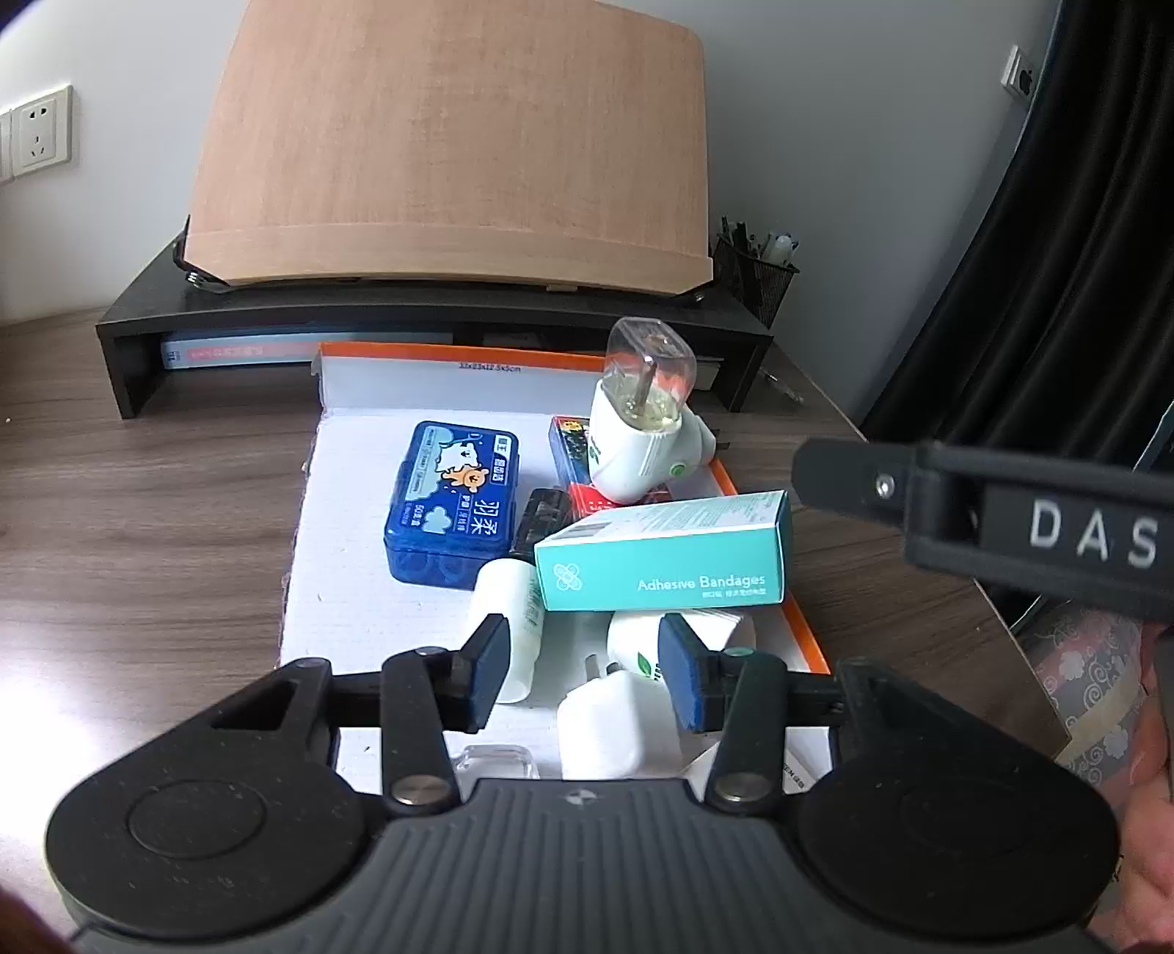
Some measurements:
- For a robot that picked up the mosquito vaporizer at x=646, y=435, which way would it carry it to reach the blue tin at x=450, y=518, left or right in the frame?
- Left
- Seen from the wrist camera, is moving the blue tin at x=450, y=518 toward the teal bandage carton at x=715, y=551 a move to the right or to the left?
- Right
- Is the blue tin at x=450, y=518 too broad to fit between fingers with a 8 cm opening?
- Nope
